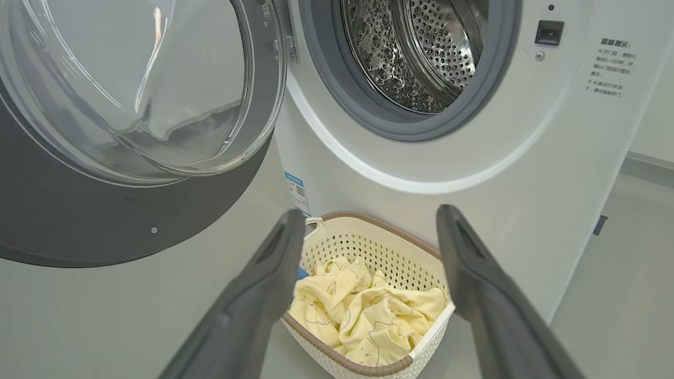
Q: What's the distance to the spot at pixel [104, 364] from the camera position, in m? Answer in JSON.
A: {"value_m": 0.582}
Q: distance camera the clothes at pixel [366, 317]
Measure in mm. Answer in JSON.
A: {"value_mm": 491}
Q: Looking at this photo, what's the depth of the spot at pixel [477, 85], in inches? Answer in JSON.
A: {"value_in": 13.7}
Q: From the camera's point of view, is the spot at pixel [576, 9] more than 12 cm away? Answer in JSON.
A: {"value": true}
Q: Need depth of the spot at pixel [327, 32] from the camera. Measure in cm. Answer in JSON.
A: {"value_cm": 49.1}
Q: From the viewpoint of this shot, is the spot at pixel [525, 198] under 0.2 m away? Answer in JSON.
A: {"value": false}
